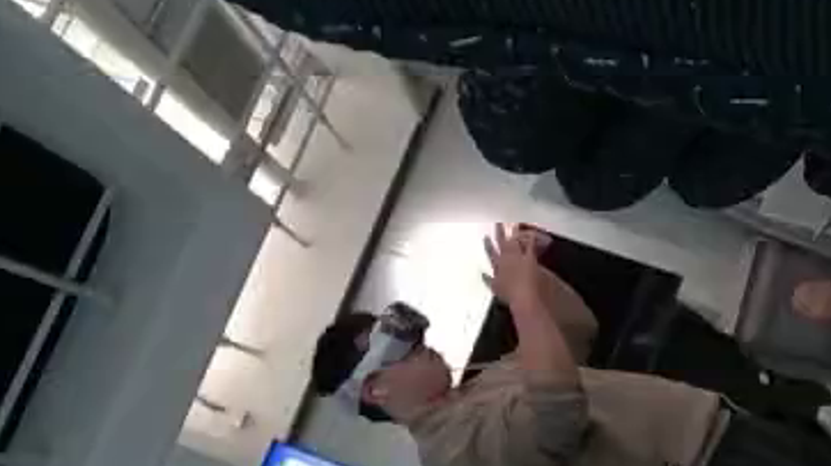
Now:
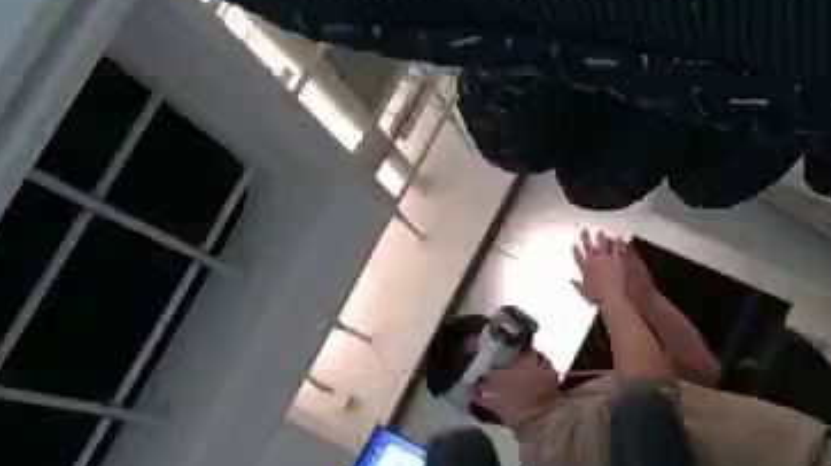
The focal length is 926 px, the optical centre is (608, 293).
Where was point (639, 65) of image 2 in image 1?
on the gripper
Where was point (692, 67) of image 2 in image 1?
on the gripper
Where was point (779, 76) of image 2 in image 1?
on the gripper
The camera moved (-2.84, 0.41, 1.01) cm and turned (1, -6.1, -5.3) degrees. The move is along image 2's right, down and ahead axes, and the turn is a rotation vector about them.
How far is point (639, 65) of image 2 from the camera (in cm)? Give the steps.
Same point in image 1: it moves with the camera, so can't triangulate
Depth ≈ 9.5 cm
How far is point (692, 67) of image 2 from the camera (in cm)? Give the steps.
Same point in image 1: it moves with the camera, so can't triangulate
Depth ≈ 9.3 cm
